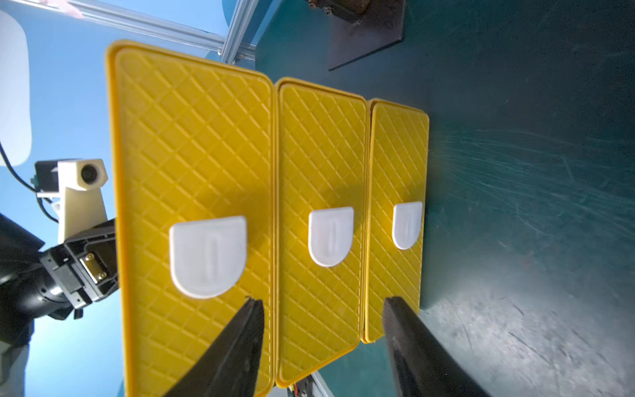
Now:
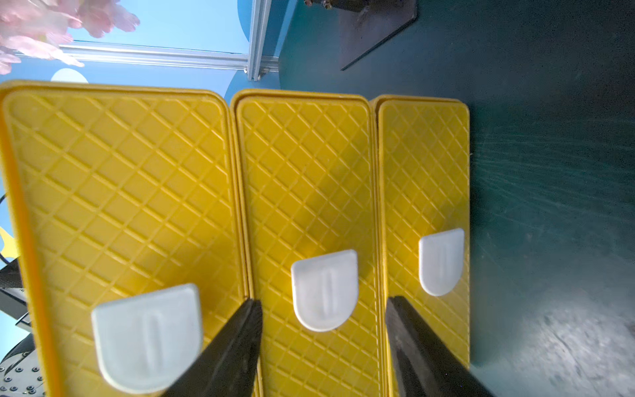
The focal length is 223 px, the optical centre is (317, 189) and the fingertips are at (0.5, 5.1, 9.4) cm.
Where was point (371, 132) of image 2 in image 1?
[366, 124]
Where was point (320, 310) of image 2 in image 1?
[326, 249]
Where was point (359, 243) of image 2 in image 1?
[353, 205]
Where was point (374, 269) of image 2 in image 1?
[361, 226]
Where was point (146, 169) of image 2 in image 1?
[213, 125]
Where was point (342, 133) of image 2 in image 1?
[348, 121]
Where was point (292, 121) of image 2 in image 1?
[315, 106]
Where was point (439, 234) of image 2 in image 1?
[407, 204]
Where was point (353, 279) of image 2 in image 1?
[349, 230]
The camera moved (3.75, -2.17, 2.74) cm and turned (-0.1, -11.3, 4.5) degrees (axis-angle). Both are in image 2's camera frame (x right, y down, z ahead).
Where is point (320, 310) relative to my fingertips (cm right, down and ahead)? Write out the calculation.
Same point in image 1: (326, 249)
Lens distortion: small
With the camera's turn undone = (326, 249) rotated by (0.1, 11.3, -4.5) degrees = (376, 248)
Parallax in y = 248 - 310 = -62 px
Pixels from centre = 248 - 189 = 59 px
Depth = (focal length * move down - pixels from centre * move ahead) / parallax = (223 * (-2.17) - 59 * 2.74) / (-62) = (-483.91 - 161.66) / (-62) = -645.57 / (-62) = 10.4 cm
Right of the camera: about 0.1 cm
Down from the camera: about 5.3 cm
Offset = (right, down, depth) - fingertips = (0.1, 5.3, 10.4) - (0.5, 5.1, 9.4) = (-0.4, 0.2, 1.0) cm
Between the fingers? maybe
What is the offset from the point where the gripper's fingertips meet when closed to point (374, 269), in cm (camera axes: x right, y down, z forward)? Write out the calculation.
Same point in image 1: (361, 226)
Lens distortion: small
With the camera's turn undone = (361, 226) rotated by (0.1, 11.3, -4.5) degrees = (412, 222)
Parallax in y = 222 - 269 = -47 px
Pixels from centre = 222 - 189 = 33 px
Depth = (focal length * move down - pixels from centre * move ahead) / parallax = (223 * (-2.17) - 33 * 2.74) / (-47) = (-483.91 - 90.42) / (-47) = -574.33 / (-47) = 12.2 cm
Right of the camera: about 3.2 cm
Down from the camera: about 4.1 cm
Offset = (right, down, depth) - fingertips = (3.2, 4.1, 12.2) - (0.5, 5.1, 9.4) = (2.7, -1.0, 2.8) cm
Between the fingers? no
